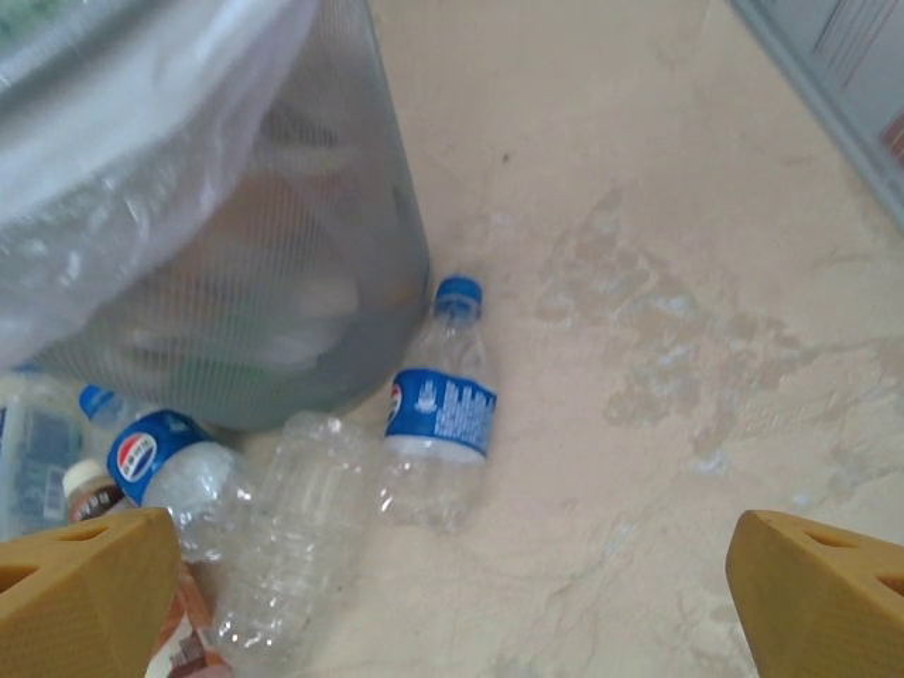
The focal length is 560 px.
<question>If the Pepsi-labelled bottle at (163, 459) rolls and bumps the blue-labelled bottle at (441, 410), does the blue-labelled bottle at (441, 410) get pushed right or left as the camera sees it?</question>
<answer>Right</answer>
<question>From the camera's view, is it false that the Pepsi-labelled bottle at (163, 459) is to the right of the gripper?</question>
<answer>Yes</answer>
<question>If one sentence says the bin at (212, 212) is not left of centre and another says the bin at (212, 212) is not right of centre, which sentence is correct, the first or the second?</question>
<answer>The second</answer>
